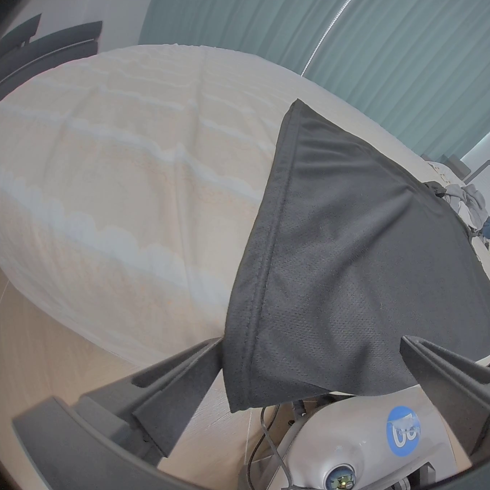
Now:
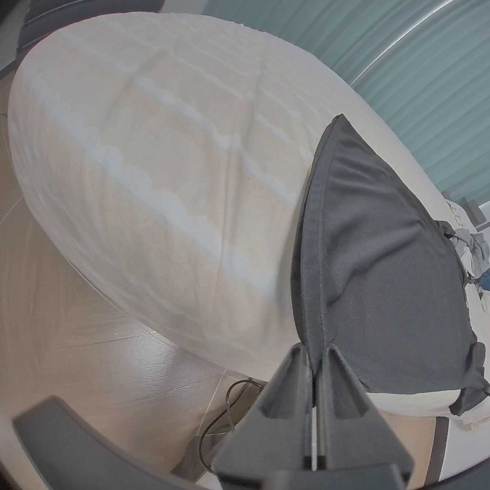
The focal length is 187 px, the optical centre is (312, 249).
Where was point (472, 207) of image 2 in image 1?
[454, 162]
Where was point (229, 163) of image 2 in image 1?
[177, 176]
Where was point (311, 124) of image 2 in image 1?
[266, 116]
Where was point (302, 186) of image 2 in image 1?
[269, 179]
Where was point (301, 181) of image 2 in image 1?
[267, 174]
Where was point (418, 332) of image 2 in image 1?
[441, 303]
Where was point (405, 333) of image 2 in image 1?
[428, 308]
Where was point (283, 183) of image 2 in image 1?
[246, 181]
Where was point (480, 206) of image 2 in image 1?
[462, 159]
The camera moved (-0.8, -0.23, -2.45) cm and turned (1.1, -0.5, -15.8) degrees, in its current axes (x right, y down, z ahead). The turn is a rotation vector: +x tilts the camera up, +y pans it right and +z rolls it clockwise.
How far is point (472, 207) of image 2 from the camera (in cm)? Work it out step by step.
Match in image 1: (454, 162)
Lens distortion: too large to triangulate
Estimated depth ≈ 152.4 cm
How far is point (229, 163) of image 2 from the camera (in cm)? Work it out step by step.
Match in image 1: (177, 176)
Lens distortion: too large to triangulate
Estimated depth ≈ 12.6 cm
